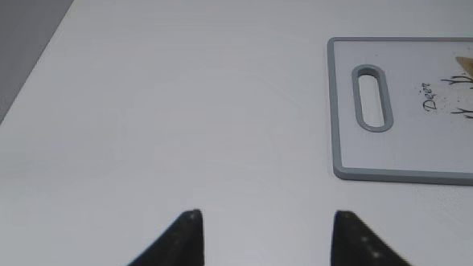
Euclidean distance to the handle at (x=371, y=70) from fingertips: 411 millimeters.
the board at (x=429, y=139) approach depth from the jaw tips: 289 millimeters.
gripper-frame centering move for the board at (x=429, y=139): 175 millimeters to the right; 78 millimeters down.
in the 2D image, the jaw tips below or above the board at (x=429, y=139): Below.
